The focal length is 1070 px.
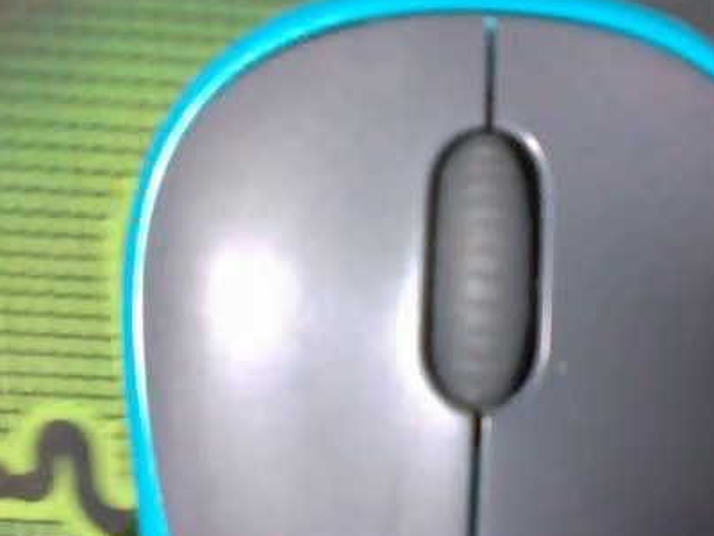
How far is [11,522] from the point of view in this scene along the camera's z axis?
0.647 ft

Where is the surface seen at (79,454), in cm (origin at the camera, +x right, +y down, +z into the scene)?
(-4.9, 3.3, 19.3)

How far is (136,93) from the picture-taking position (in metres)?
0.176

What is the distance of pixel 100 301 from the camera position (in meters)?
0.185

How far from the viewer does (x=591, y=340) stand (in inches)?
3.74

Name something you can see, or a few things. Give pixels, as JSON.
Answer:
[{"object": "grey mouse", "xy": [479, 377]}]

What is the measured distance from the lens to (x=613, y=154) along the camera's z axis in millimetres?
95

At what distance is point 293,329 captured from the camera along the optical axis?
0.314ft

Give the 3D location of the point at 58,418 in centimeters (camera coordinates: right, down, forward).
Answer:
(-5.2, 2.7, 19.1)

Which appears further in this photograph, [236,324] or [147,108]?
[147,108]

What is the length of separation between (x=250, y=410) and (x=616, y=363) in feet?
0.108

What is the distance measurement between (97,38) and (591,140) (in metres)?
0.104

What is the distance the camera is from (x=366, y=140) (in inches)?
3.79

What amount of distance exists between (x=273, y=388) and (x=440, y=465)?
0.016 m

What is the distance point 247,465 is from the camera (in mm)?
97

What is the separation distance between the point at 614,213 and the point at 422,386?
2.3cm

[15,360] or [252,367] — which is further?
[15,360]

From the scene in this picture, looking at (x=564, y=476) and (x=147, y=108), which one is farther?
(x=147, y=108)
